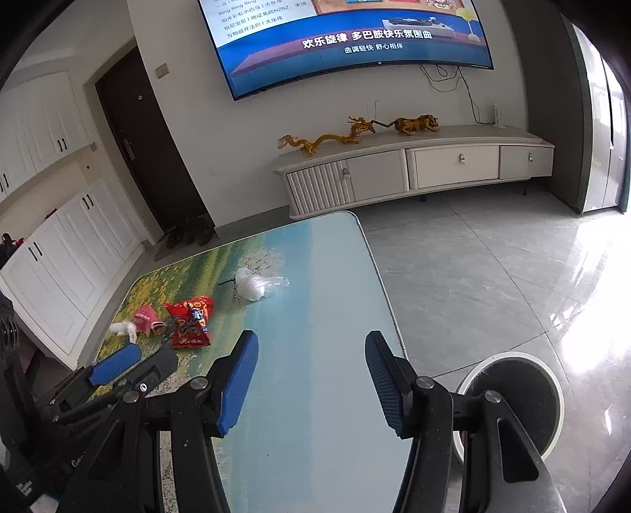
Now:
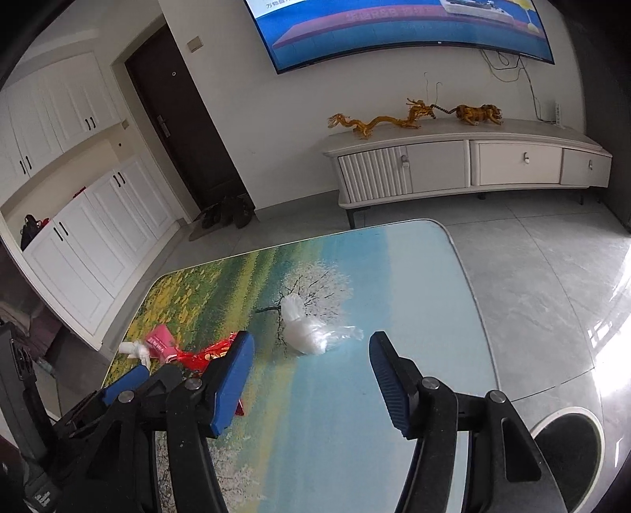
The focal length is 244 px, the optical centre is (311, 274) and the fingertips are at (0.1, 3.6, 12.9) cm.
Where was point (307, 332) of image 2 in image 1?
[250, 282]
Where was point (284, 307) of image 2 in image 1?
[237, 275]
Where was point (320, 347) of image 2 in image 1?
[260, 291]
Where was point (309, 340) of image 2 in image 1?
[251, 287]
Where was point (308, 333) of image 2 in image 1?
[251, 283]
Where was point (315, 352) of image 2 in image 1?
[257, 296]
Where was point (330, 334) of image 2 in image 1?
[266, 282]
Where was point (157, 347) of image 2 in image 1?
[143, 318]
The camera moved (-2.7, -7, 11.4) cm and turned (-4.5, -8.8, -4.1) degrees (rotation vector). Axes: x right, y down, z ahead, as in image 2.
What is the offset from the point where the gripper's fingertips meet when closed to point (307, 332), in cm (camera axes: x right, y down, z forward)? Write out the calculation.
In image 1: (250, 282)
Lens distortion: small
With the camera's turn undone = (250, 282) rotated by (4.5, 8.8, 4.1) degrees = (289, 260)
Parallax in y = 260 - 332 = -72 px
Pixels from centre = 260 - 274 = -14 px
Depth = (focal length × move down - pixels from centre × move ahead) / parallax = (244 × (-7) - (-14) × 11.4) / (-72) = (-1708 - (-159.6)) / (-72) = -1548.4 / (-72) = 21.5 cm
Right of the camera = (x - centre x) × depth / focal length = (307 - 311) × 21.5 / 244 = -0.4 cm
Down from the camera = (y - centre y) × depth / focal length = (332 - 274) × 21.5 / 244 = 5.1 cm
Offset = (right, down, depth) - fingertips = (-0.4, 5.1, 21.5) - (0.1, 3.6, 12.9) = (-0.5, 1.5, 8.6) cm
Would closing now pinch that exact spot? no
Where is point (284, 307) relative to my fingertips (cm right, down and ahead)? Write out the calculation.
In image 1: (237, 275)
Lens distortion: small
With the camera's turn undone = (237, 275) rotated by (4.5, 8.8, 4.1) degrees = (277, 252)
Parallax in y = 252 - 307 = -55 px
Pixels from centre = 252 - 274 = -22 px
Depth = (focal length × move down - pixels from centre × move ahead) / parallax = (244 × (-7) - (-22) × 11.4) / (-55) = (-1708 - (-250.8)) / (-55) = -1457.2 / (-55) = 26.5 cm
Right of the camera = (x - centre x) × depth / focal length = (284 - 311) × 26.5 / 244 = -2.9 cm
Down from the camera = (y - centre y) × depth / focal length = (307 - 274) × 26.5 / 244 = 3.6 cm
Offset = (right, down, depth) - fingertips = (-2.9, 3.6, 26.5) - (0.1, 3.6, 12.9) = (-3.0, 0.0, 13.6) cm
Would closing now pinch that exact spot? no
